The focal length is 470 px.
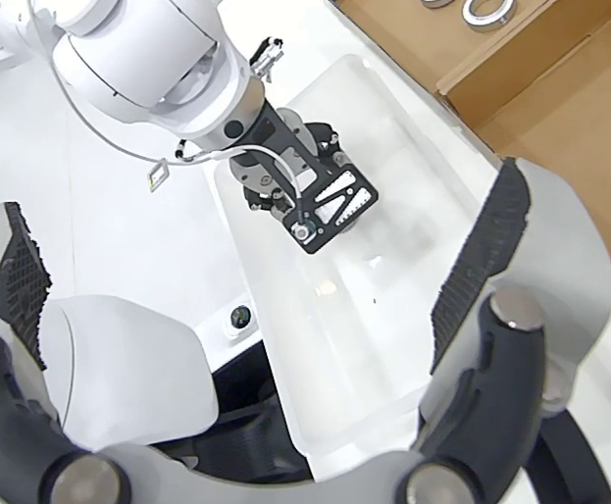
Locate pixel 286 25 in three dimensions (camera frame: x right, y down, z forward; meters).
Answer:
(-0.037, -0.336, 0.660)

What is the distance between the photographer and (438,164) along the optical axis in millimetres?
455

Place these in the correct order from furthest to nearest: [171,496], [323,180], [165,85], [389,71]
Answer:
[389,71], [323,180], [165,85], [171,496]

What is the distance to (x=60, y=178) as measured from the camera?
297.6 centimetres

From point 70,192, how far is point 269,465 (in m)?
2.801

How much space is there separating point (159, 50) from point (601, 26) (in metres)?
0.382

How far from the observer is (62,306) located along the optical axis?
0.499 metres

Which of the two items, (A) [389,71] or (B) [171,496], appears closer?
(B) [171,496]

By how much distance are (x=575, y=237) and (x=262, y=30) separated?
28.06 inches

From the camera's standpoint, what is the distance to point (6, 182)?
348.6cm

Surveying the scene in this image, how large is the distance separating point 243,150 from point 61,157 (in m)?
3.250

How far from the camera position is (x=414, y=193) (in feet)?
1.516

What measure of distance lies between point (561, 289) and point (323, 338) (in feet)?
1.338

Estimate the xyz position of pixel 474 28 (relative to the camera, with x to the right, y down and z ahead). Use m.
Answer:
(0.169, -0.226, 0.464)

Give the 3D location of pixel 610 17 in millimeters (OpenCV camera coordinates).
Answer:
(266, -203, 395)

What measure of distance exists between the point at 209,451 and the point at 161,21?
48.7cm

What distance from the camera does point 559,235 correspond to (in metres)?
0.082

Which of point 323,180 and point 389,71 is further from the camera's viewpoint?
point 389,71

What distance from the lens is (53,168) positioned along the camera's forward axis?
10.175 feet

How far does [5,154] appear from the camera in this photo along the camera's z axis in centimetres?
372.7

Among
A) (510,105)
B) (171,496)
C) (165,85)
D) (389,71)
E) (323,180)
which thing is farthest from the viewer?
(389,71)

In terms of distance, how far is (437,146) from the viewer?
0.463 metres
